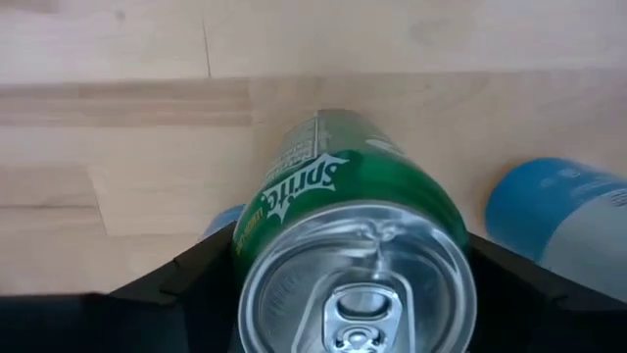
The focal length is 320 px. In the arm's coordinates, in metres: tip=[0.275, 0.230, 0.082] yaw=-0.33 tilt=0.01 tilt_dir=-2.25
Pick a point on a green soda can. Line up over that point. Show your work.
Green soda can: at (351, 235)
Spot straight below the gripper: (345, 231)
Offset right in the picture ≈ -0.002 m
Offset up in the picture ≈ 0.018 m
Picture right, in the arm's axes = (cos(yaw), sin(yaw)) = (cos(-0.33), sin(-0.33)) = (0.946, -0.324)
Picture up, in the arm's axes = (-sin(yaw), cos(yaw)) = (0.324, 0.946)
Move = offset right × picture right + offset up × picture up = -0.002 × (0.946, -0.324) + 0.018 × (0.324, 0.946) = (0.004, 0.018) m
New position = tip + move = (0.275, 0.230) + (0.004, 0.018) = (0.279, 0.248) m
Distance to move = √(0.004² + 0.018²) = 0.018 m
Already lined up (within 0.02 m)? 0.018 < 0.02, so yes
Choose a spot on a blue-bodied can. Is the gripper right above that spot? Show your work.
Blue-bodied can: at (555, 209)
Spot straight below the gripper: (345, 231)
Offset right in the picture ≈ 0.099 m
Offset up in the picture ≈ -0.008 m (measured in the arm's xy plane; from this camera angle, the point appears above the landing spot)
Picture right, in the arm's axes = (cos(yaw), sin(yaw)) = (cos(-0.33), sin(-0.33)) = (0.946, -0.324)
Picture up, in the arm's axes = (-sin(yaw), cos(yaw)) = (0.324, 0.946)
Move = offset right × picture right + offset up × picture up = 0.099 × (0.946, -0.324) + (-0.008) × (0.324, 0.946) = (0.091, -0.040) m
New position = tip + move = (0.275, 0.230) + (0.091, -0.040) = (0.366, 0.190) m
Distance to move = √(0.091² + (-0.040)²) = 0.099 m
Lined up (within 0.02 m)? 0.099 ≥ 0.02, so no
